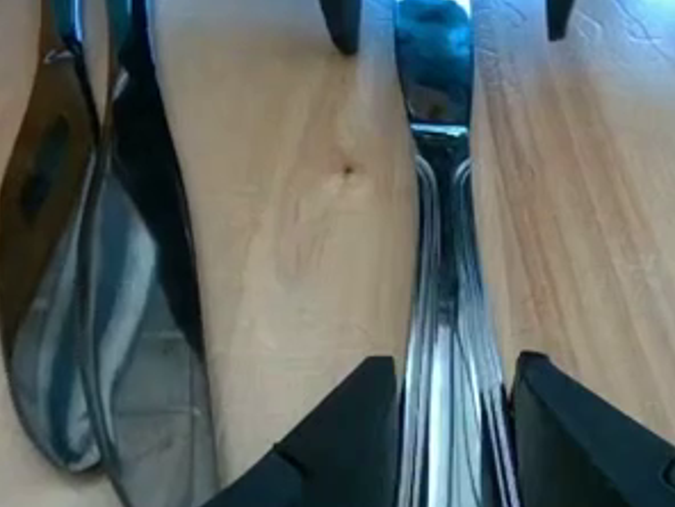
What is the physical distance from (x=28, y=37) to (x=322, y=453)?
0.215 m

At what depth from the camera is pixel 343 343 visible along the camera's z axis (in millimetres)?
161

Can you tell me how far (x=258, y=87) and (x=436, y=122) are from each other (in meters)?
0.056

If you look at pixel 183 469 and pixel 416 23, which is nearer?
pixel 183 469

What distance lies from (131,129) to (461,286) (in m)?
0.105

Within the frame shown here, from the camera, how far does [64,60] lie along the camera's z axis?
229 millimetres

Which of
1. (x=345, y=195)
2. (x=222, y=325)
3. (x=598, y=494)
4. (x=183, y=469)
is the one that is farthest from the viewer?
(x=345, y=195)

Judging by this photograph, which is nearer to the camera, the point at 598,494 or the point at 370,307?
the point at 598,494

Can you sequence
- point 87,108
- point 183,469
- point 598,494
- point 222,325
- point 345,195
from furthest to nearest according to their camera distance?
point 87,108 → point 345,195 → point 222,325 → point 183,469 → point 598,494

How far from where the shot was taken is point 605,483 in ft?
0.218

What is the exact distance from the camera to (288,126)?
0.209 meters

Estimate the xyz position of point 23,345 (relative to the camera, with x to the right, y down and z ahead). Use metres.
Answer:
(-0.068, 0.020, 0.165)

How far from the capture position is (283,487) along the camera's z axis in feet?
0.219

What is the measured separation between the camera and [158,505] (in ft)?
0.460

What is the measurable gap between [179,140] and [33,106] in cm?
4.7

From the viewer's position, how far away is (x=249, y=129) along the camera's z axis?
0.209m

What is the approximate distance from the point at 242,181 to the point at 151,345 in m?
0.053

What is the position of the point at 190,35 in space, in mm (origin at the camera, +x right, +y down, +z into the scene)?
(-47, -69, 239)

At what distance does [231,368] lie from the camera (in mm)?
159

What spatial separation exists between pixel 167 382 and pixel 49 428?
0.025 meters

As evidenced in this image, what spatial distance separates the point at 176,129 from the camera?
0.210 meters

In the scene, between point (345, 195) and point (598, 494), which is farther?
point (345, 195)

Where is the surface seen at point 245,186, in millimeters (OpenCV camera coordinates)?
(-24, -17, 194)
